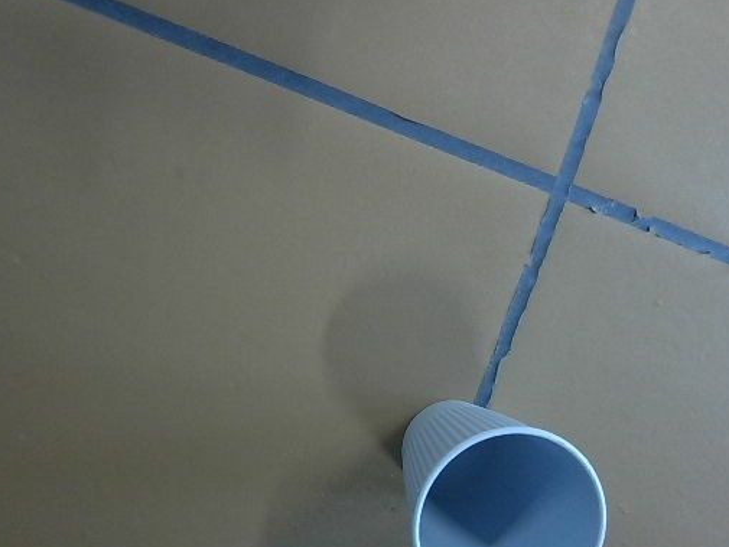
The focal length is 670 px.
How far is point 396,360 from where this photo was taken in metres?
0.372

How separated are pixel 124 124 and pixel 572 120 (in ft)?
0.792

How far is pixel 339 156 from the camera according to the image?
1.192ft

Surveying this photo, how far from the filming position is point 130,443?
357 mm

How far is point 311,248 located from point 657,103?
21.5cm

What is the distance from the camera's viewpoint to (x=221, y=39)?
353 millimetres

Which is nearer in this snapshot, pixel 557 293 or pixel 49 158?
pixel 49 158

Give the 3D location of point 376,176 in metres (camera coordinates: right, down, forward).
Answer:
(0.006, -0.052, 0.366)

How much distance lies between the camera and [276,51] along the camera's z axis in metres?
0.357

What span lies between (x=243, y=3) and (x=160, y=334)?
0.582ft

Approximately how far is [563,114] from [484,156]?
5.2cm

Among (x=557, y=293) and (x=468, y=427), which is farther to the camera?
(x=557, y=293)

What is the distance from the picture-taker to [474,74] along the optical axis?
37.0 centimetres

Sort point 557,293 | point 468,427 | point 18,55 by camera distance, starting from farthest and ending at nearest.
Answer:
point 557,293, point 18,55, point 468,427

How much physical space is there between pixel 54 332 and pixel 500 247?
0.795ft

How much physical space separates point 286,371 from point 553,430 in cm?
15.8

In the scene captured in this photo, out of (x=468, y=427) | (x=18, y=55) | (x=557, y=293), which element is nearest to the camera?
(x=468, y=427)

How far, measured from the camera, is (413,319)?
0.373 m

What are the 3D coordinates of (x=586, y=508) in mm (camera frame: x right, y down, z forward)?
(97, 102, 286)

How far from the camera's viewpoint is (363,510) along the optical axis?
374mm

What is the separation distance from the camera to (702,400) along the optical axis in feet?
1.299

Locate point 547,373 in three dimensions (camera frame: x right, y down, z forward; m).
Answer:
(0.106, 0.058, 0.384)
